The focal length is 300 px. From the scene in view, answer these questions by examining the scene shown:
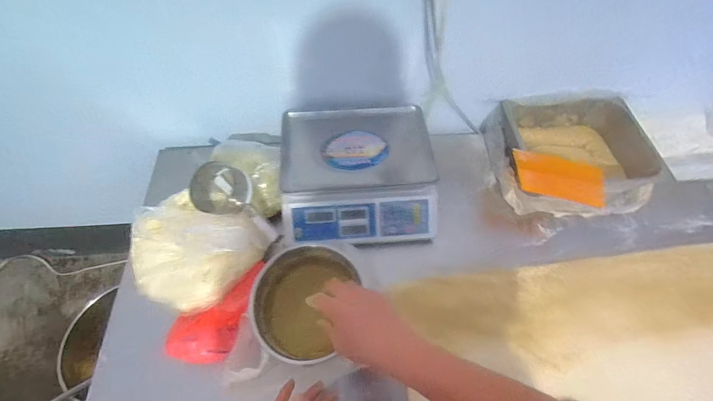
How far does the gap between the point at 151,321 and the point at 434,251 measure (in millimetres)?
608

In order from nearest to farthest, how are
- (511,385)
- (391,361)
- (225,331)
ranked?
(511,385) → (391,361) → (225,331)

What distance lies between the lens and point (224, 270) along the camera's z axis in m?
0.58

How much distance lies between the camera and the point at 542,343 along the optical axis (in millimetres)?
580

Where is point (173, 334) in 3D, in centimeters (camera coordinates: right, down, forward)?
(-33.4, 24.4, 55.4)

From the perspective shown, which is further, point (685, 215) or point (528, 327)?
point (685, 215)

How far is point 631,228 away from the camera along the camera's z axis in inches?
27.02

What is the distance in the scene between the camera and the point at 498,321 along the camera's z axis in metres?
0.59

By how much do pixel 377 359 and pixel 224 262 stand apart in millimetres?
351

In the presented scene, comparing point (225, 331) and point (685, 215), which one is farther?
point (685, 215)

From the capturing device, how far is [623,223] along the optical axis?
2.240ft

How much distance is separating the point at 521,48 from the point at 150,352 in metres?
1.17

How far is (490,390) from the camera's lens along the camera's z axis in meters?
0.35

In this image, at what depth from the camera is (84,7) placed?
23.14 inches

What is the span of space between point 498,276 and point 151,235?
2.321ft

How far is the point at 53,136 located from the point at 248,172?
1.227 ft

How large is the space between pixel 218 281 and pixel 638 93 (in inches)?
42.94

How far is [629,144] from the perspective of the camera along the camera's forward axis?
776mm

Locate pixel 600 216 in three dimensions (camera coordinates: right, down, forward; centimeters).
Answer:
(55.1, 3.6, 68.8)

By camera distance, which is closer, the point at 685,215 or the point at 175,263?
the point at 175,263

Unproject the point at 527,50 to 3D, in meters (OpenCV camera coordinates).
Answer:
(0.488, -0.425, 0.867)

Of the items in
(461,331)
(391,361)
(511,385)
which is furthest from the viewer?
(461,331)

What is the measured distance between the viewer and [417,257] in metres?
0.68
